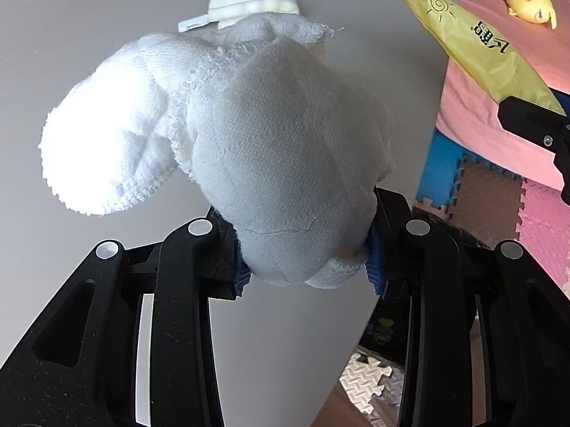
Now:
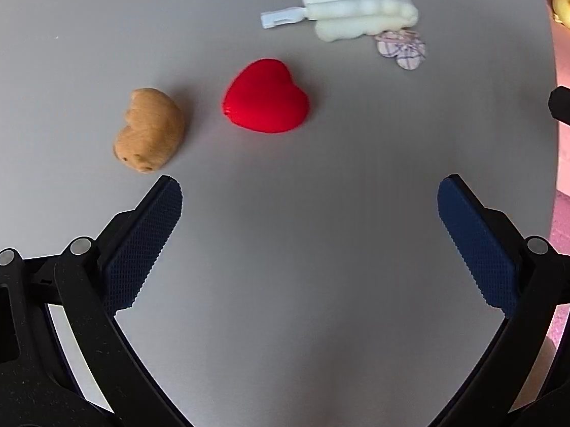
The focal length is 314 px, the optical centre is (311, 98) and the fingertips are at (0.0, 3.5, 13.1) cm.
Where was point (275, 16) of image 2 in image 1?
[188, 22]
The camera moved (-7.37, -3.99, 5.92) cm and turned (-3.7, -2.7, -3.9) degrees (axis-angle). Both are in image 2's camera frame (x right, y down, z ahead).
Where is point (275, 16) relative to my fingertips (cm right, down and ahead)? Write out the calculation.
Same point in image 1: (188, 22)
Lens distortion: too large to triangulate
Depth by eye ≈ 22.1 cm
Right of the camera ≈ -2.6 cm
Down from the camera ≈ -6.0 cm
From the fingertips = (right, down, depth) − fingertips = (-2.6, -6.0, 22.1) − (0.0, 3.5, 13.1) = (-2.6, -9.5, 9.0) cm
Would the fingertips close on that exact spot? no
